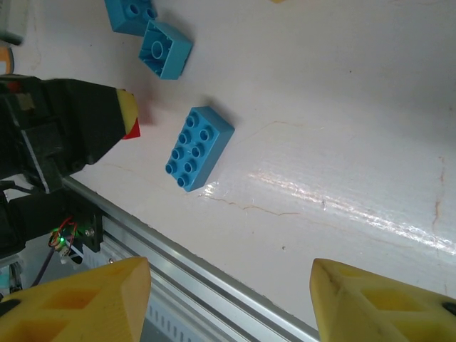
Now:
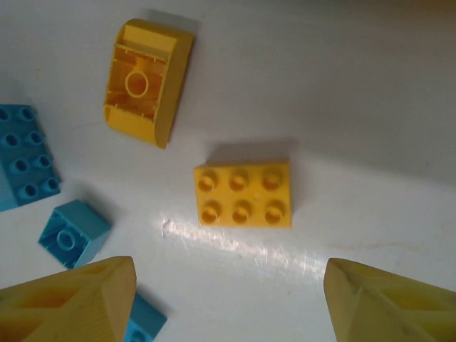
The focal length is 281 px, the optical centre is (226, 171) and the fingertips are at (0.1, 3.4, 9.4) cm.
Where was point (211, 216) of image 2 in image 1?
out of view
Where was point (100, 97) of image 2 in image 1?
out of view
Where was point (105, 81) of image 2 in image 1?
out of view
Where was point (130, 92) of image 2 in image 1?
out of view
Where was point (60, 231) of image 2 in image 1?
[154, 42]
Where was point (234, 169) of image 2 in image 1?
out of view
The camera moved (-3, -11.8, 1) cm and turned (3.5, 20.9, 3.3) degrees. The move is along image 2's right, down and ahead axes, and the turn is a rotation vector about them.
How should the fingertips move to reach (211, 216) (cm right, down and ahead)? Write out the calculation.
In image 1: out of view, so can't triangulate
Depth ≈ 14.5 cm
Right of the camera = (x - centre x) × depth / focal length = (211 - 226) × 14.5 / 281 = -0.8 cm
Down from the camera = (y - centre y) × depth / focal length = (216 - 171) × 14.5 / 281 = 2.3 cm
Offset = (right, down, depth) - fingertips = (-0.8, 2.3, 14.5) - (0.1, 3.4, 9.4) = (-0.9, -1.1, 5.1) cm
Would the fingertips close on that exact spot? no
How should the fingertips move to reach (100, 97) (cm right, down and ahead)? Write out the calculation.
In image 1: out of view, so can't triangulate
Depth ≈ 17.2 cm
Right of the camera = (x - centre x) × depth / focal length = (100 - 226) × 17.2 / 281 = -7.7 cm
Down from the camera = (y - centre y) × depth / focal length = (97 - 171) × 17.2 / 281 = -4.5 cm
Offset = (right, down, depth) - fingertips = (-7.7, -4.5, 17.2) - (0.1, 3.4, 9.4) = (-7.8, -7.9, 7.8) cm
Would the fingertips close on that exact spot? no
